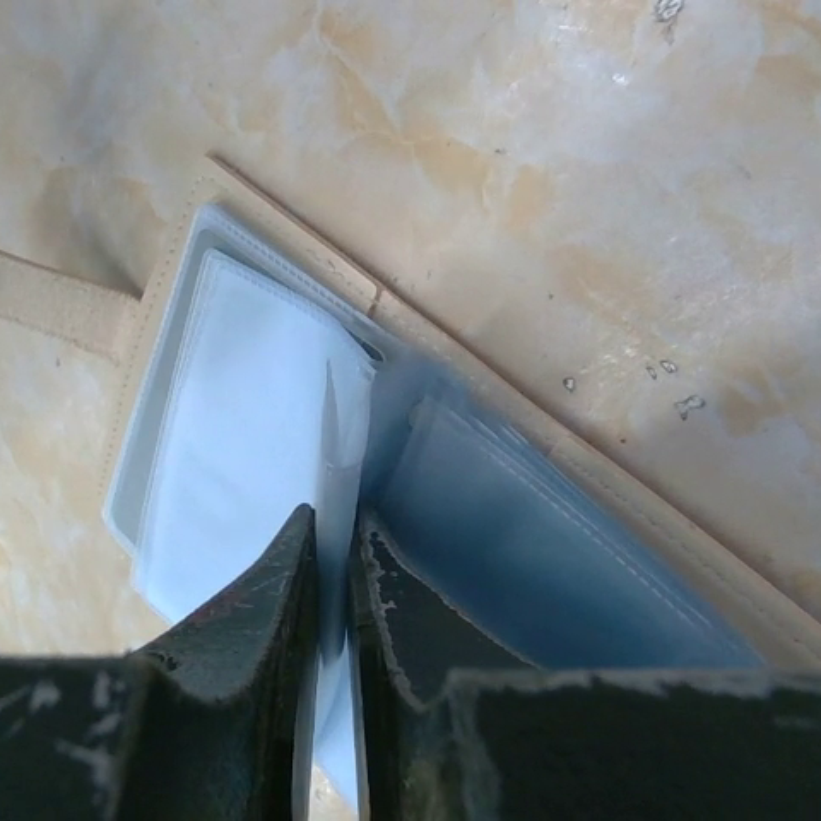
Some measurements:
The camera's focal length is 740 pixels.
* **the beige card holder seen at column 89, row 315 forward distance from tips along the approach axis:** 7 centimeters
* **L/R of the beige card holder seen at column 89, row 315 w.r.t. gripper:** left
